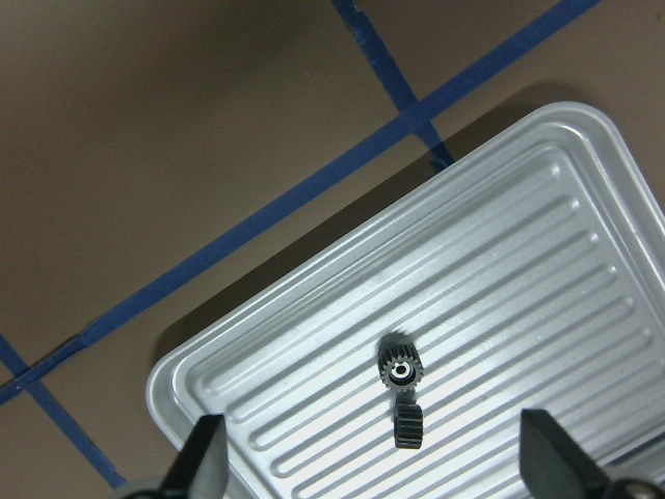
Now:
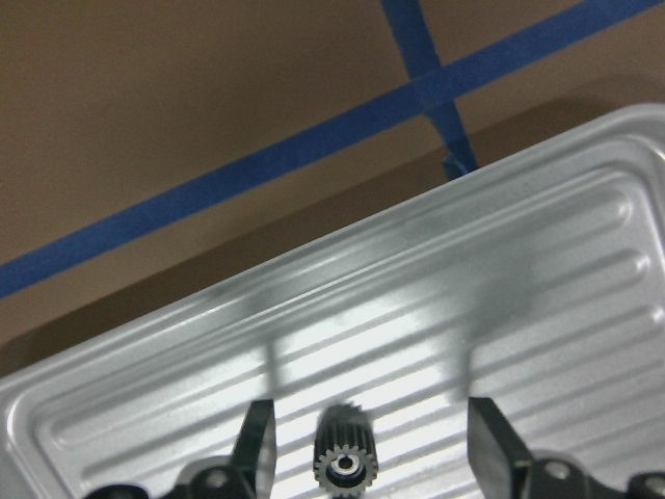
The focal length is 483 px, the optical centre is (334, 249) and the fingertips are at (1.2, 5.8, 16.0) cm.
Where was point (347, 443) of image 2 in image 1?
[400, 354]
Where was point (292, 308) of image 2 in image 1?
[348, 274]
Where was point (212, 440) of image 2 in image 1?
[310, 371]
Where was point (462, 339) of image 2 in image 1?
[464, 275]
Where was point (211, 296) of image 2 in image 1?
[294, 276]
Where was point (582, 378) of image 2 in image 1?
[550, 287]
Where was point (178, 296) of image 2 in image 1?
[273, 279]
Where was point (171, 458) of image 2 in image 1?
[285, 389]
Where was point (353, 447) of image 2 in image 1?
[404, 356]
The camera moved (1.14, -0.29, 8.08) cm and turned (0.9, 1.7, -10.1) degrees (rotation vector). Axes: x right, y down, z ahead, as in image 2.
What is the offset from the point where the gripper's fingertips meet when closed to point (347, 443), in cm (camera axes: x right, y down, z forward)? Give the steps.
Same point in image 1: (400, 354)
Lens distortion: small
Corrected for the turn = (400, 354) rotated by (-0.9, -1.7, 10.1) degrees = (366, 370)
Parallax in y = 370 - 443 = -73 px
Pixels from centre = 370 - 249 = 121 px
Depth = (focal length · move down - pixels from centre · move ahead) / parallax = (483 · (-0.29) - 121 · 8.08) / (-73) = (-140.07 - 977.68) / (-73) = -1117.75 / (-73) = 15.3 cm
Right of the camera = (x - centre x) · depth / focal length = (347 - 334) · 15.3 / 483 = 0.4 cm
Down from the camera = (y - centre y) · depth / focal length = (443 - 249) · 15.3 / 483 = 6.1 cm
From the fingertips = (right, down, depth) - fingertips = (0.4, 6.1, 15.3) - (1.2, 5.8, 16.0) = (-0.8, 0.3, -0.7) cm
Between the fingers? yes
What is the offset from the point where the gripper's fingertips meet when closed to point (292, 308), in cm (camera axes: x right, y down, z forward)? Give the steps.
Same point in image 1: (348, 274)
Lens distortion: small
Corrected for the turn = (348, 274) rotated by (-0.9, -1.7, 10.1) degrees = (328, 282)
Parallax in x = 328 - 292 = 36 px
Pixels from centre = 328 - 334 = -6 px
Depth = (focal length · move right - pixels from centre · move ahead) / parallax = (483 · 1.14 - (-6) · 8.08) / 36 = (550.62 - (-48.48)) / 36 = 599.1 / 36 = 16.6 cm
Right of the camera = (x - centre x) · depth / focal length = (292 - 334) · 16.6 / 483 = -1.4 cm
Down from the camera = (y - centre y) · depth / focal length = (308 - 249) · 16.6 / 483 = 2.0 cm
From the fingertips = (right, down, depth) - fingertips = (-1.4, 2.0, 16.6) - (1.2, 5.8, 16.0) = (-2.6, -3.8, 0.6) cm
Between the fingers? no
